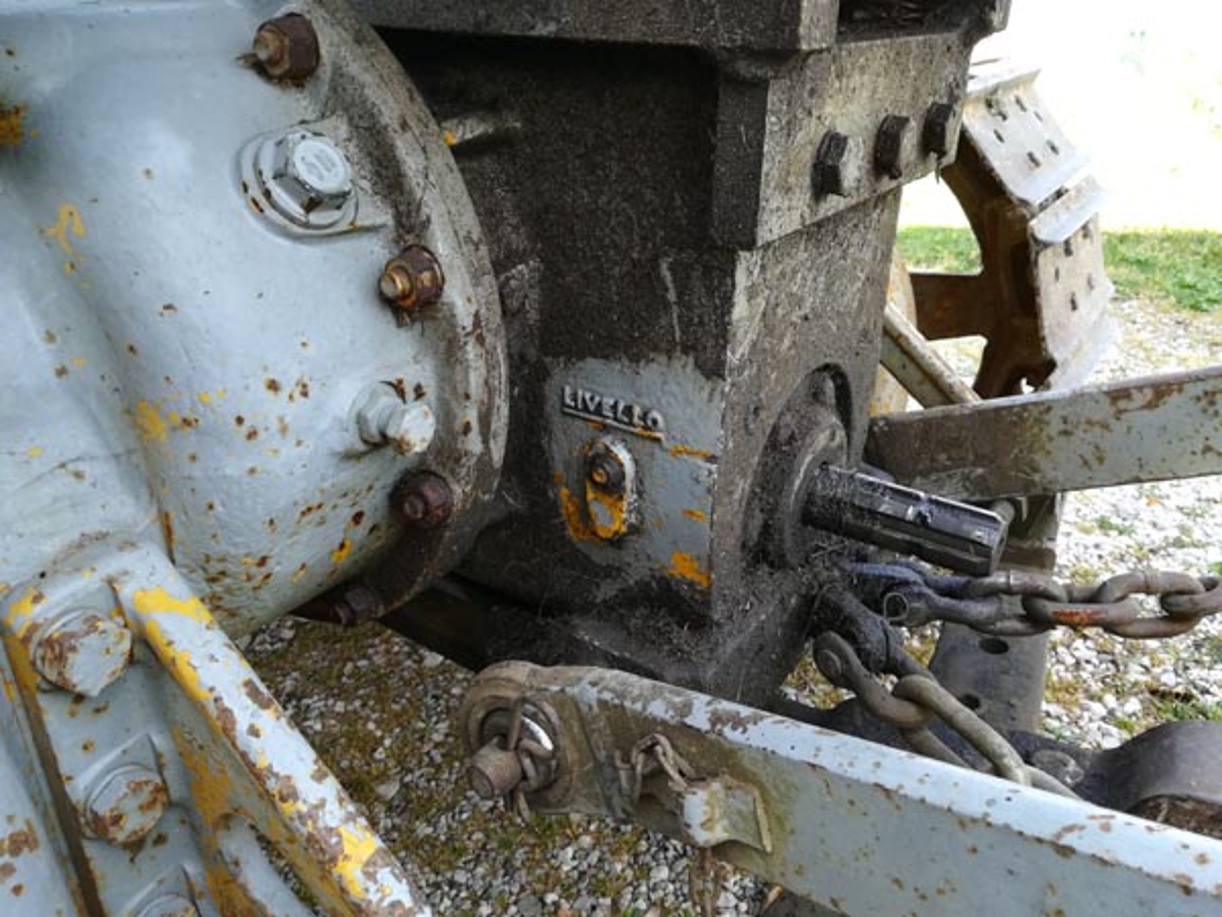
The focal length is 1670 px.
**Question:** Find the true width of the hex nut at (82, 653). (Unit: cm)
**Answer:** 3.1 cm.

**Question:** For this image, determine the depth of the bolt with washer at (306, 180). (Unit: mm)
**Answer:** 664 mm.

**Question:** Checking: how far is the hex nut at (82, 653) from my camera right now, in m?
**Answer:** 0.594 m.

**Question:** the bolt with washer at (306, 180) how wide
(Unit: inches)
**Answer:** 1.8 in.

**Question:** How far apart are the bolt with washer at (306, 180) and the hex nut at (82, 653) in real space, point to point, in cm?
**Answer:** 20.4 cm.

